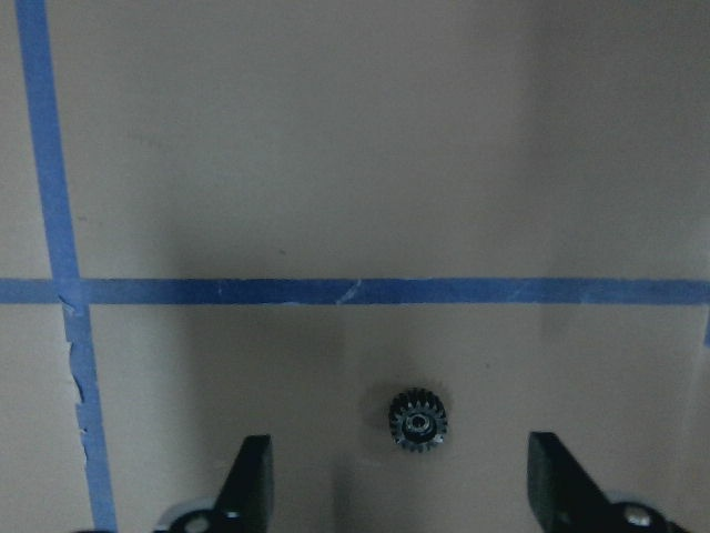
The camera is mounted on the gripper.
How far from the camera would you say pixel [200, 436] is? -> 0.21 meters.
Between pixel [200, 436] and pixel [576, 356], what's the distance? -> Approximately 0.15 meters.
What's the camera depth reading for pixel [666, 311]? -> 0.19 meters from the camera.
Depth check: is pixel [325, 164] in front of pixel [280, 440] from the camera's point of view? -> yes
